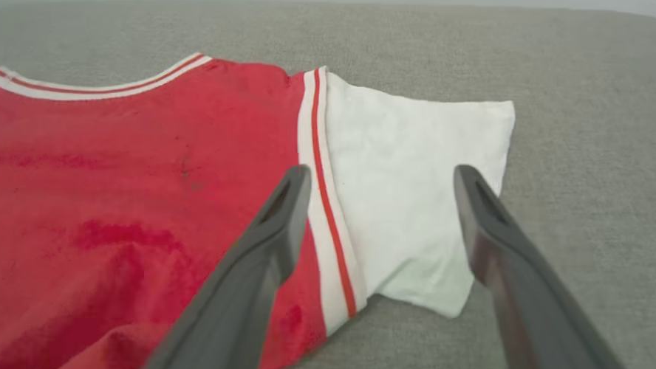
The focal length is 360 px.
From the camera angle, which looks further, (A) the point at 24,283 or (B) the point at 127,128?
(B) the point at 127,128

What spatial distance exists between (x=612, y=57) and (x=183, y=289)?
330 millimetres

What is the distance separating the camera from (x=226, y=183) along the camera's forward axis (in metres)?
0.20

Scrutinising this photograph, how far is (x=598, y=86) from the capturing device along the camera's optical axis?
227mm

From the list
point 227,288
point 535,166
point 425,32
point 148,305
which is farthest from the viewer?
point 425,32

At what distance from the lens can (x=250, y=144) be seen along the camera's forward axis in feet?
0.70

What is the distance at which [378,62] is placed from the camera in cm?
26.0

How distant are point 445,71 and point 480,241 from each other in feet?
0.65

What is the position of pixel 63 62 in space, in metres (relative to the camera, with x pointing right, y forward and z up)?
(-0.202, 0.294, 0.094)

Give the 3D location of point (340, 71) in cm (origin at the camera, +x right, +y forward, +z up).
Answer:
(0.9, 25.6, 8.1)

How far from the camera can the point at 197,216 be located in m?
0.19

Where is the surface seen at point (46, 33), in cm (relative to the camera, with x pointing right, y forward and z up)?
(-24.6, 33.3, 13.3)

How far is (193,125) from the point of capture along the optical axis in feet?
0.75

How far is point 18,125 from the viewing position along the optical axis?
240mm

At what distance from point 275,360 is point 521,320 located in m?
0.11

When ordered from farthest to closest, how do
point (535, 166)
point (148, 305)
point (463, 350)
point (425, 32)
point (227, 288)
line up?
point (425, 32), point (535, 166), point (148, 305), point (463, 350), point (227, 288)

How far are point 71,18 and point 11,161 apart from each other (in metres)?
0.20

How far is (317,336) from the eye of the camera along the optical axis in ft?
0.50

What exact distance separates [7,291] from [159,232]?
66mm

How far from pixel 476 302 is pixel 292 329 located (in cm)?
7.9

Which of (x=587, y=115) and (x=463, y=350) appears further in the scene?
(x=587, y=115)

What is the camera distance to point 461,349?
145mm
